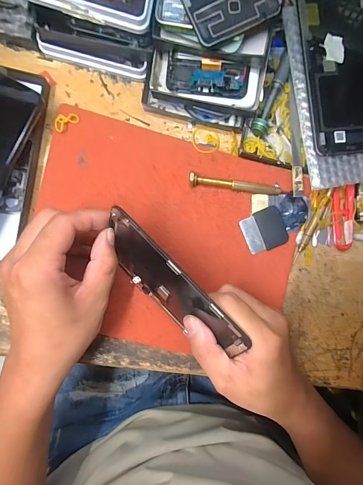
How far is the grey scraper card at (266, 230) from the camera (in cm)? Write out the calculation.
Edge pixels: (244, 239), (283, 222)
Physical span across the line of sight ≈ 4.2 cm
Apparent span = sqrt((283 - 244)^2 + (239 - 222)^2) = 43 px
Focal length ≈ 310 px
Distance from the camera = focal length * physical span / apparent span = 310 * 4.2 / 43 = 30.3 cm
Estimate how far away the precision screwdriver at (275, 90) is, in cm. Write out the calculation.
Edge pixels: (287, 53), (255, 136)
Physical span across the line of sight ≈ 8.5 cm
Apparent span = sqrt((287 - 255)^2 + (136 - 53)^2) = 89 px
Distance from the camera = focal length * physical span / apparent span = 310 * 8.5 / 89 = 29.6 cm
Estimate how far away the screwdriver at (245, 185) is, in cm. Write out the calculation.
Edge pixels: (188, 178), (290, 194)
Physical span across the line of sight ≈ 9.9 cm
Apparent span = sqrt((290 - 188)^2 + (194 - 178)^2) = 103 px
Distance from the camera = focal length * physical span / apparent span = 310 * 9.9 / 103 = 29.8 cm
